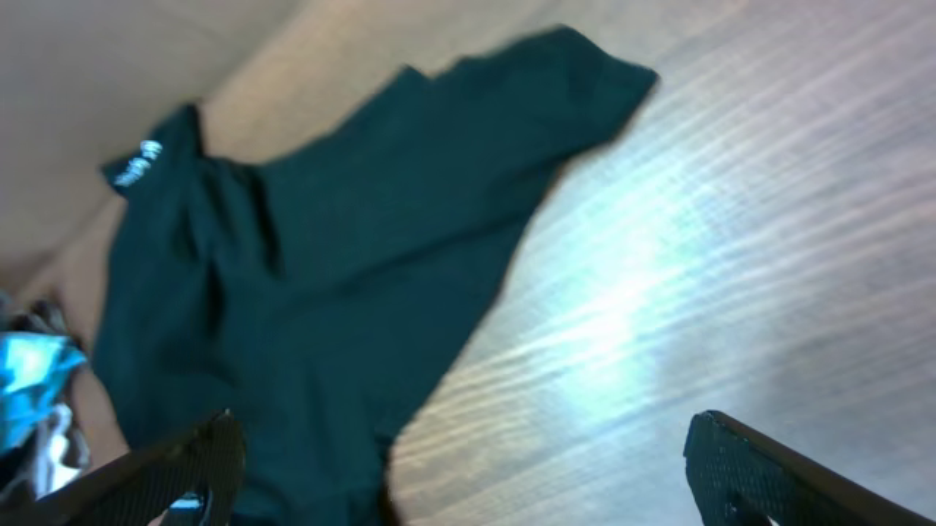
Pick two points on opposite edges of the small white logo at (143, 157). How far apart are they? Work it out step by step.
Real size ≈ 6.2 cm
Opposite edges: (123, 186), (154, 142)
Size in pixels = √((154 - 123)² + (186 - 142)²) = 54 px
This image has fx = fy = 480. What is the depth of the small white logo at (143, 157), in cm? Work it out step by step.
Distance from the camera = focal length × real size / size in pixels = 480 × 6.2 / 54 = 55.1 cm
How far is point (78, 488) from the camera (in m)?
0.061
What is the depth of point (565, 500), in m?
0.314
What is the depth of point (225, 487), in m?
0.088
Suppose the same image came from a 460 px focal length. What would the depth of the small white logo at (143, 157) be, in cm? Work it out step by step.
Distance from the camera = focal length × real size / size in pixels = 460 × 6.2 / 54 = 52.8 cm
